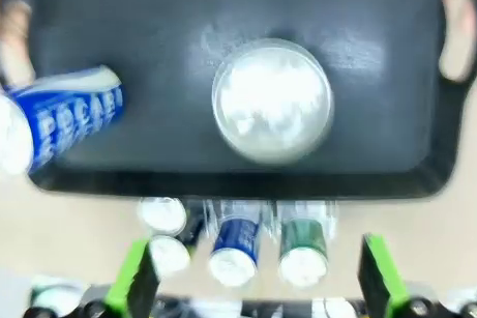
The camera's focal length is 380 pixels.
- Before I do anything, I need to know how wide the green can at (x=302, y=262) is. In cm, please.
= 4.5
- I'm wondering how far the blue can at (x=234, y=258) is from the green can at (x=302, y=262). In cm, please.
= 6.8
- What's the minimum gripper opening that fits around the blue can at (x=234, y=258)? In cm, please.
= 4.4
- distance camera the blue can at (x=234, y=258)
In cm, please.
= 36.0
